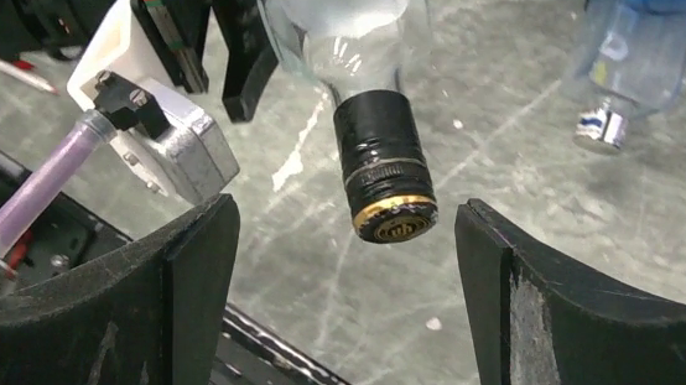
Teleop here, how wide is the black cap so I can set the jaws, in metres? Just the number.
0.027
how far is it the red-and-white pen at pixel (42, 86) to the black cap at pixel (389, 187)
[metres] Just the number.
0.516
What's the span of the black cap along its longest direction, in metres? Just the number.
0.052
Could you estimate how far the red-and-white pen is from the camera, in metres? Just the number.
0.550
